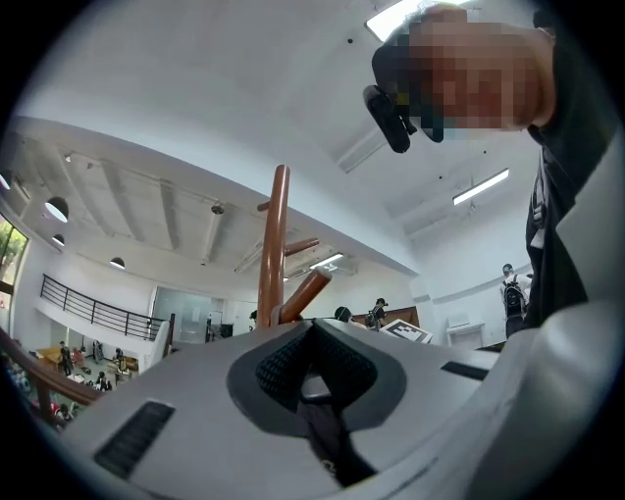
1. Tell me if the spot at <399, 167> is beyond 1 m from the camera.
yes
2. what depth is the spot at <217, 275> at
Report lengths in m. A rough figure will do.
The picture puts the spot at <217, 275> at a depth of 5.1 m.
3. In this picture, how far from the camera is the spot at <406, 305> in m? A rough figure will do.
The spot at <406, 305> lies at roughly 3.3 m from the camera.
4. Which has the lower depth value, the spot at <234, 211> or the spot at <383, 254>?
Of the spot at <234, 211> and the spot at <383, 254>, the camera is closer to the spot at <383, 254>.
